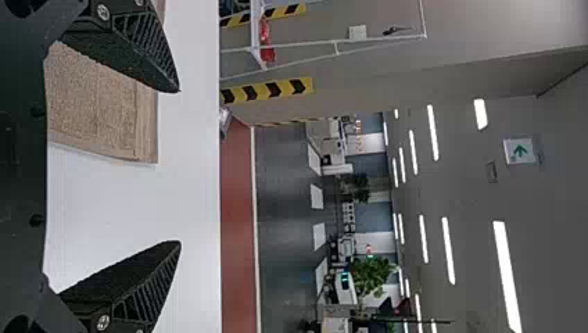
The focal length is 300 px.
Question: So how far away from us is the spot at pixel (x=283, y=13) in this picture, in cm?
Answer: Around 235.2 cm.

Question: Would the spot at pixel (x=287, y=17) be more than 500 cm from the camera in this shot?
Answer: Nope

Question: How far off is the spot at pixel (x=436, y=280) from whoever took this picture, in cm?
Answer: Close to 720.1 cm.

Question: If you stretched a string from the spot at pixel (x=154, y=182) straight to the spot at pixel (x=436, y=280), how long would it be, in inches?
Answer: ~319.9 in

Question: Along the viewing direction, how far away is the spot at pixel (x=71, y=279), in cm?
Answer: The spot at pixel (x=71, y=279) sits about 28.9 cm away.

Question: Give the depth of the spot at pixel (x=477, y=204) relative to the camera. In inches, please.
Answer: About 167.5 in from the camera.

